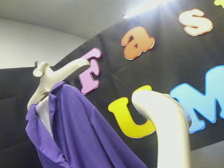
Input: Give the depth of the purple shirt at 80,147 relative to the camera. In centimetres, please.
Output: 42.6 cm or so.
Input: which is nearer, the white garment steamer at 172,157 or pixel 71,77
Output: Going with the white garment steamer at 172,157.
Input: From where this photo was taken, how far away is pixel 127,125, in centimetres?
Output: About 98.9 cm from the camera.
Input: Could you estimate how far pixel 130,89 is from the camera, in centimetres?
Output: Roughly 103.4 cm.
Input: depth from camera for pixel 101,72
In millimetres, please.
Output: 1184 mm from the camera.
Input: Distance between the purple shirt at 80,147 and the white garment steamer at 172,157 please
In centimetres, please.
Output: 37.4 cm
